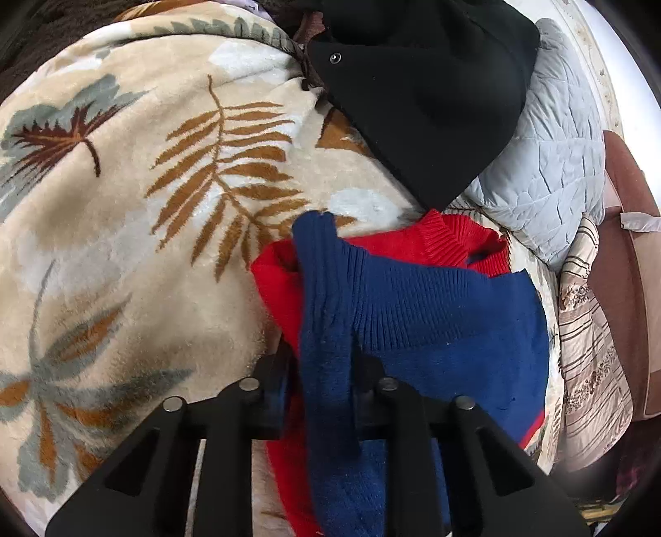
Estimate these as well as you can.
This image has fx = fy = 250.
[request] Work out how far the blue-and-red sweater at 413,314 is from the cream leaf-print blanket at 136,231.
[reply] about 0.159 m
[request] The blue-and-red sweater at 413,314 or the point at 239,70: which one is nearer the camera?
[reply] the blue-and-red sweater at 413,314
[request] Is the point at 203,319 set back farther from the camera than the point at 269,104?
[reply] no
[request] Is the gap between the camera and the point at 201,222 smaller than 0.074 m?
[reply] no
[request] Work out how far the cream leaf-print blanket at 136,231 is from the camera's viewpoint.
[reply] about 0.106 m
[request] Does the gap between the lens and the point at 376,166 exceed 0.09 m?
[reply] yes
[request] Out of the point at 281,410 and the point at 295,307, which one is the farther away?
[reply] the point at 295,307
